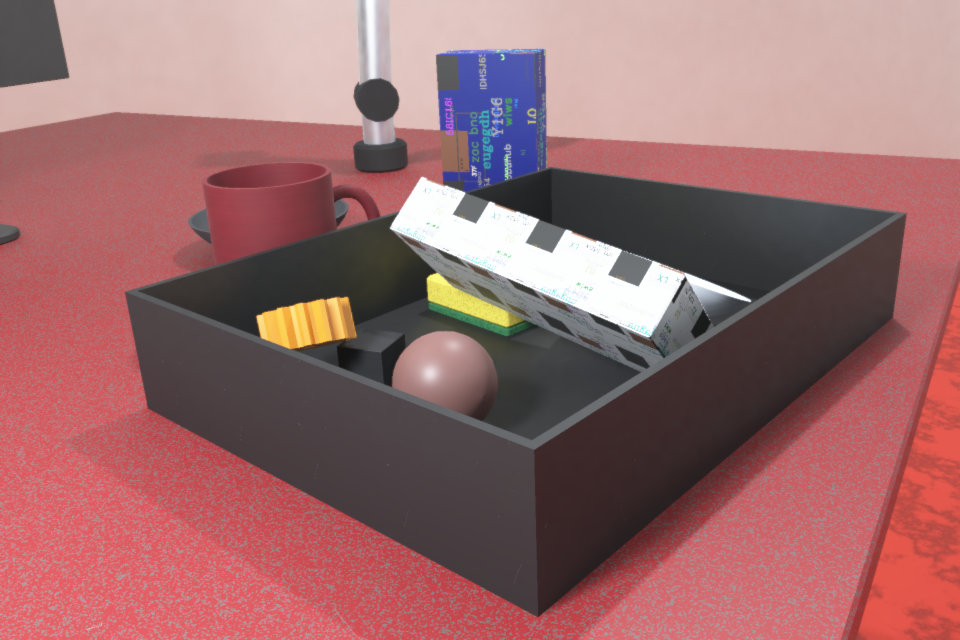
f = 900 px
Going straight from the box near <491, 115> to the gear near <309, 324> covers 37 cm.
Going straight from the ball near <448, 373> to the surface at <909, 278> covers 43 cm.
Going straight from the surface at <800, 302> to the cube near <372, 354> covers 24 cm.
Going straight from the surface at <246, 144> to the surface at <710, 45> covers 258 cm.
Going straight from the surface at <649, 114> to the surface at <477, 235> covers 313 cm.
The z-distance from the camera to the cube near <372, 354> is 53 cm.
